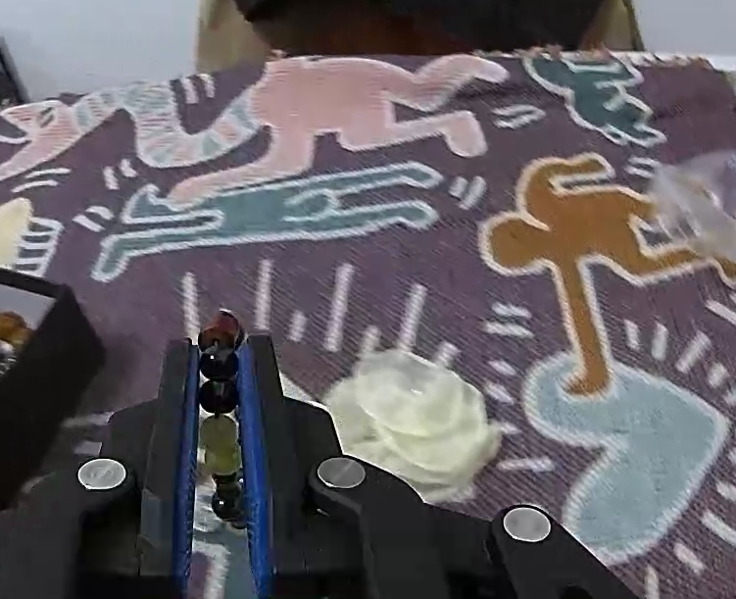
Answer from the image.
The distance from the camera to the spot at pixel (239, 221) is 395 mm.
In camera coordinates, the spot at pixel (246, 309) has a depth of 344 mm.
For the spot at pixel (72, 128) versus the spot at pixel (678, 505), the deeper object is the spot at pixel (72, 128).
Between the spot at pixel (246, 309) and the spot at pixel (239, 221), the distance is 79 mm.
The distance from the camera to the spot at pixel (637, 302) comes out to 329 mm.
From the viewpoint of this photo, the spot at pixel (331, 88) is 470 mm away.
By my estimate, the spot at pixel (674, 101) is 444 mm from the camera.
